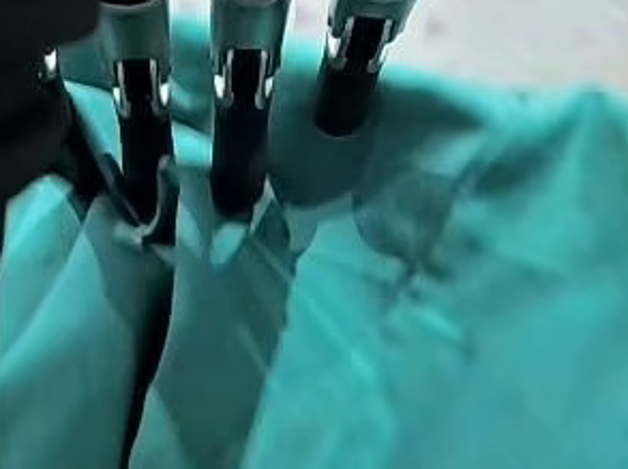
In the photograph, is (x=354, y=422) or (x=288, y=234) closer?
(x=354, y=422)

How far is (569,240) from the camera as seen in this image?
15.5cm

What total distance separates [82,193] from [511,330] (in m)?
0.096

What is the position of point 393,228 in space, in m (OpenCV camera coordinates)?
(0.018, -0.001, 0.164)

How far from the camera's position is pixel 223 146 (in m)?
0.145

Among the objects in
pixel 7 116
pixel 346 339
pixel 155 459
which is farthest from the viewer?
pixel 346 339

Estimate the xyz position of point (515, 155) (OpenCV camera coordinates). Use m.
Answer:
(0.044, -0.017, 0.167)

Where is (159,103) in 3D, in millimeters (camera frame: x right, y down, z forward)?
(-31, -27, 136)

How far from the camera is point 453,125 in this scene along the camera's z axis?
0.567ft

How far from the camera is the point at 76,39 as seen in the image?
62mm

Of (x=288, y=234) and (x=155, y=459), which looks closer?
(x=155, y=459)

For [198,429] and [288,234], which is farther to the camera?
[288,234]

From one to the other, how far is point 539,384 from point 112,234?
0.092 m

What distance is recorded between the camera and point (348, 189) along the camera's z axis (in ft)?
0.561

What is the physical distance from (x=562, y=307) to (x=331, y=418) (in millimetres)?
52

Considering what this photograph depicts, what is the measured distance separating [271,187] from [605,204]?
0.071 m

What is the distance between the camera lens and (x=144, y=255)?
144 mm

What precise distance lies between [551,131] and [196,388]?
0.100 metres

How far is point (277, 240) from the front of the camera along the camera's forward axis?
161 mm

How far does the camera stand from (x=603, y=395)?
5.41 inches

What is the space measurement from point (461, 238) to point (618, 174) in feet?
0.112

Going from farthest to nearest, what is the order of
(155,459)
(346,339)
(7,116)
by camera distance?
1. (346,339)
2. (155,459)
3. (7,116)

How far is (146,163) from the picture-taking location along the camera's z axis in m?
0.143
